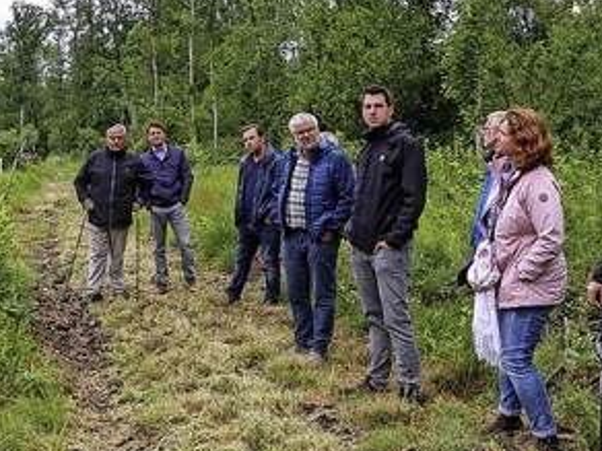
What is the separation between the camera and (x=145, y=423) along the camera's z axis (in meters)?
4.69

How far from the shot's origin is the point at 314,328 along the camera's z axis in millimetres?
5961

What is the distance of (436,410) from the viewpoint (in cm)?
487

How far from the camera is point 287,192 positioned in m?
6.23

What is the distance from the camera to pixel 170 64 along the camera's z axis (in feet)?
96.0

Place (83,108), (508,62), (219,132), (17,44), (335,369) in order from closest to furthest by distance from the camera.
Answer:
(335,369) < (508,62) < (219,132) < (83,108) < (17,44)

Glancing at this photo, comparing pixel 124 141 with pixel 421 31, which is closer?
pixel 124 141

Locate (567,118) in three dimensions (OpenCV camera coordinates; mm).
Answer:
(5168, -2097, 14296)

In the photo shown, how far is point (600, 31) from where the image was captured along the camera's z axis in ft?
48.4

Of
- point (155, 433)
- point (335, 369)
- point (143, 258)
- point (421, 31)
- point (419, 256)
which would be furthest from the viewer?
point (421, 31)

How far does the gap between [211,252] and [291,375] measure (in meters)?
4.96

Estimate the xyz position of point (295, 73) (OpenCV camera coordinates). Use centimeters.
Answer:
(-17, -433, 2030)

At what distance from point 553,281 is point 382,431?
1364mm

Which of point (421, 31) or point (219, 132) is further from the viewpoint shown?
point (219, 132)

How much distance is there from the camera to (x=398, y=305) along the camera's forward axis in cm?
498

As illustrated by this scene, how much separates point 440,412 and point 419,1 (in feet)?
55.7

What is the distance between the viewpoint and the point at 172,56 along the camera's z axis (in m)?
28.3

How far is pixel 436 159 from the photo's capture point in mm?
13915

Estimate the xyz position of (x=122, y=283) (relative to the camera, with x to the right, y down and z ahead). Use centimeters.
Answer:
(-213, 69, 847)

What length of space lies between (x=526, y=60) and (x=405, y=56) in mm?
5580

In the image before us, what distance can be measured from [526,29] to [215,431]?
1671 centimetres

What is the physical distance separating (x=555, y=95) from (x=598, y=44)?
156 cm

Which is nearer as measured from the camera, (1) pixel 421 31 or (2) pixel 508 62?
(2) pixel 508 62
